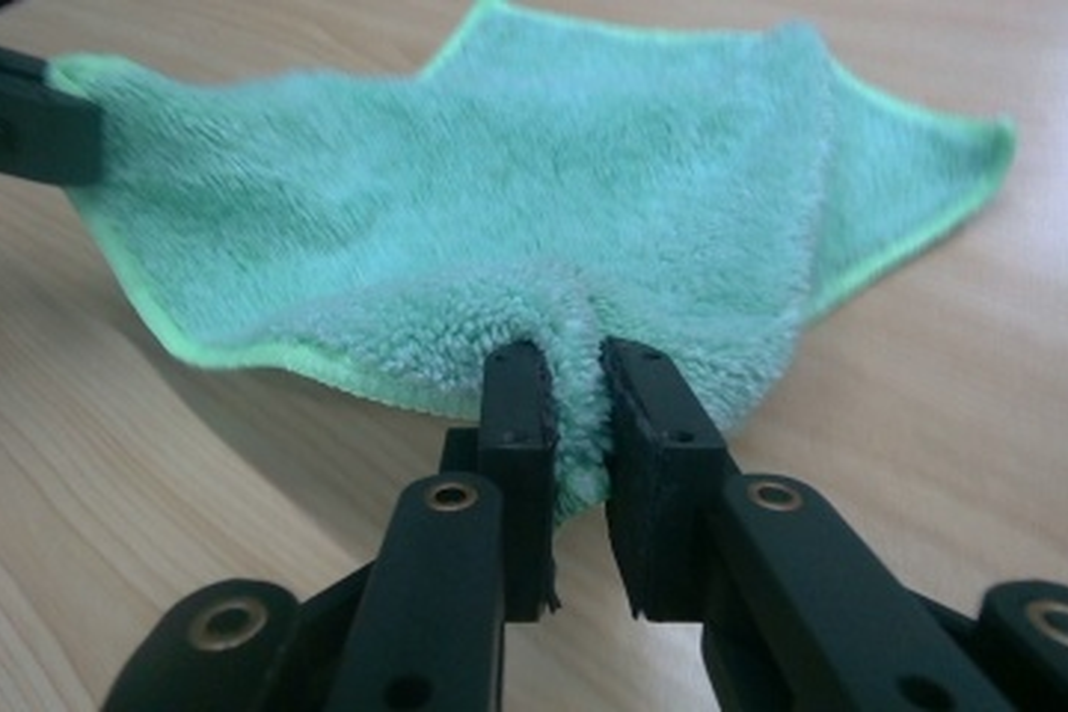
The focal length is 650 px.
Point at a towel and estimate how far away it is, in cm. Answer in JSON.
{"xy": [651, 185], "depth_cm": 20.7}
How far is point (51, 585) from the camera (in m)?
0.163
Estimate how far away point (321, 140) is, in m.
0.215
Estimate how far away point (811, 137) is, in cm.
20.0
